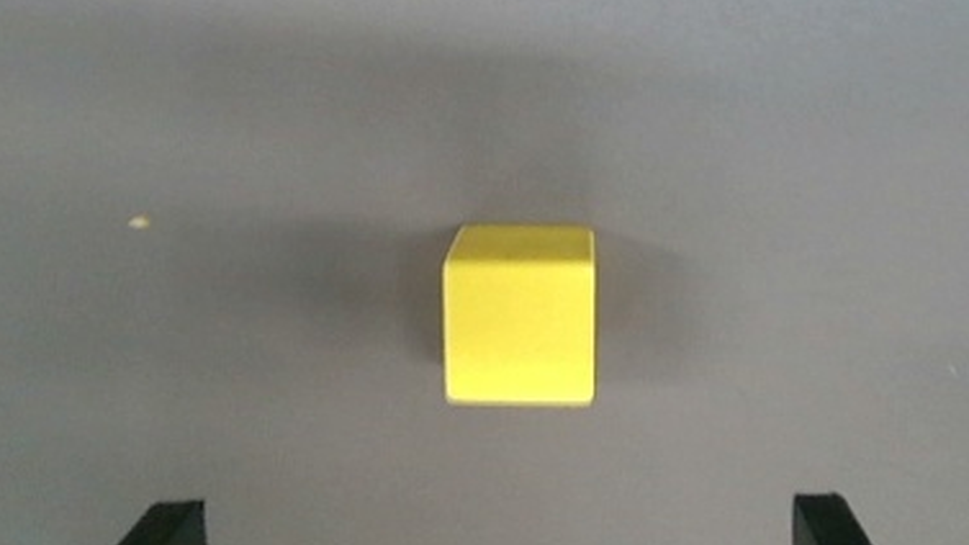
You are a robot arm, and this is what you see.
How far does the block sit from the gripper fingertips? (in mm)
150 millimetres
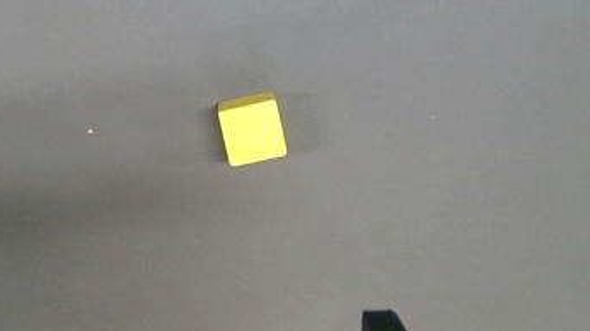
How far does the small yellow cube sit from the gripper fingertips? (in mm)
392 millimetres
